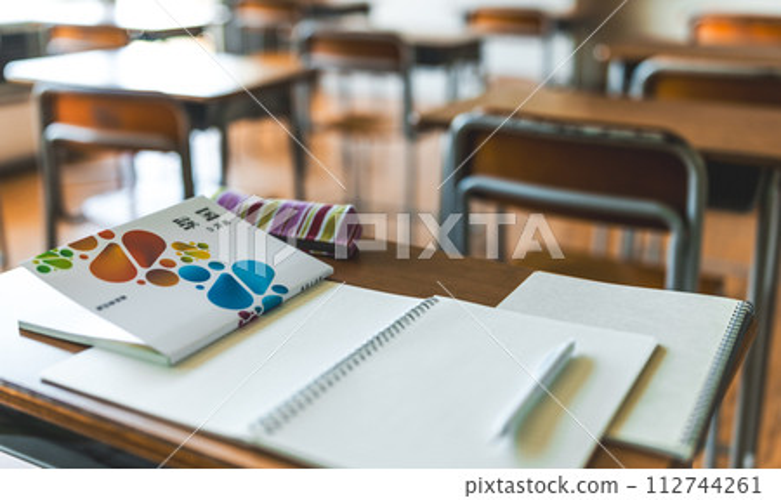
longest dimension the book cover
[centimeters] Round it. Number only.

22

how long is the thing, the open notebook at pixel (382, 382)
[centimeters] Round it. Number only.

38

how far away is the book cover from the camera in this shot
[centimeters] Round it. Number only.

95

